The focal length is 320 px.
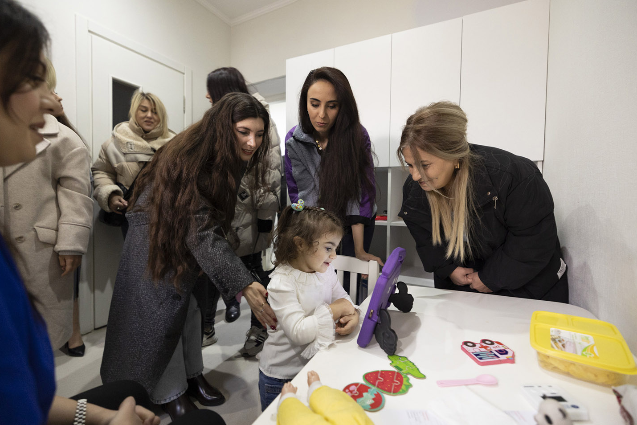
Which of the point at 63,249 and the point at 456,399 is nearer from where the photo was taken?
the point at 456,399

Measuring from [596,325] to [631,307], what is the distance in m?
0.11

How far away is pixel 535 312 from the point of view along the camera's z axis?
2.86 feet

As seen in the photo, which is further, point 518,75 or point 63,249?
point 518,75

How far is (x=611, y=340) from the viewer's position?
721 millimetres

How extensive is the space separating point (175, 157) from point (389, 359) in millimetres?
947

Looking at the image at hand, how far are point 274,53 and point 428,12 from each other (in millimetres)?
1461

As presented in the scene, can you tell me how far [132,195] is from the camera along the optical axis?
127 cm

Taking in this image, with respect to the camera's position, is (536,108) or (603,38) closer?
(603,38)

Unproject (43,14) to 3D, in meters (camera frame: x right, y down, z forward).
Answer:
(-0.33, -0.24, 0.37)

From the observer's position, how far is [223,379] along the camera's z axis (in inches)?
69.0

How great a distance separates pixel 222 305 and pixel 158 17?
2.53 meters

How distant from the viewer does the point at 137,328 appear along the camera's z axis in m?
1.13

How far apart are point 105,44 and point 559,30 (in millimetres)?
2783

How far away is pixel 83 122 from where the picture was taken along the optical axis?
2.16 m

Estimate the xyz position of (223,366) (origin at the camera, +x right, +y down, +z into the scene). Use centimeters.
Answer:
(-56, 91, 187)

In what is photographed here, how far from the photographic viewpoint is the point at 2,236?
41 centimetres

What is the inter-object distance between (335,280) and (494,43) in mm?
1611

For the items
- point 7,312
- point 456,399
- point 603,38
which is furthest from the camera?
point 603,38

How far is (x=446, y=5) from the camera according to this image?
7.55ft

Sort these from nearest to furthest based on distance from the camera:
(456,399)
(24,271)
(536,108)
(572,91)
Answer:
(24,271) → (456,399) → (572,91) → (536,108)

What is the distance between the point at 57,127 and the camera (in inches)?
55.3

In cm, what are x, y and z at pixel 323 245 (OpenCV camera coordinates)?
(2, 11, 106)
